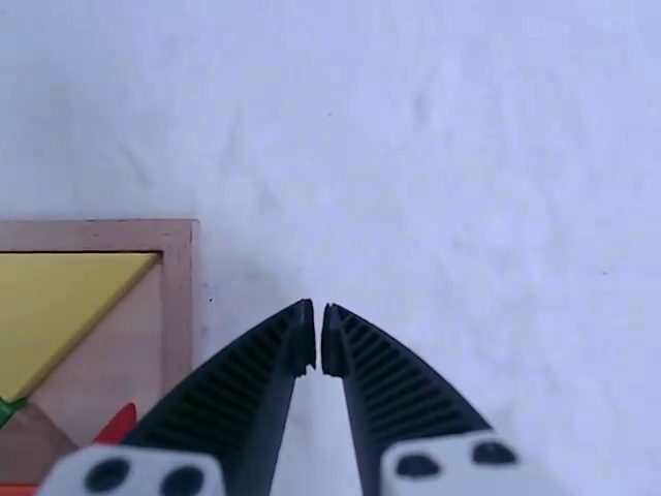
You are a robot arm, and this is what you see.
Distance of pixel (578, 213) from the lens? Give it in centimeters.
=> 14.8 cm.
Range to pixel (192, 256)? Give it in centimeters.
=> 14.9 cm.
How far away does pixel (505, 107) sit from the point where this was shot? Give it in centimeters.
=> 14.8 cm.
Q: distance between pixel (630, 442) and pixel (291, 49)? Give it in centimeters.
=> 16.7 cm.
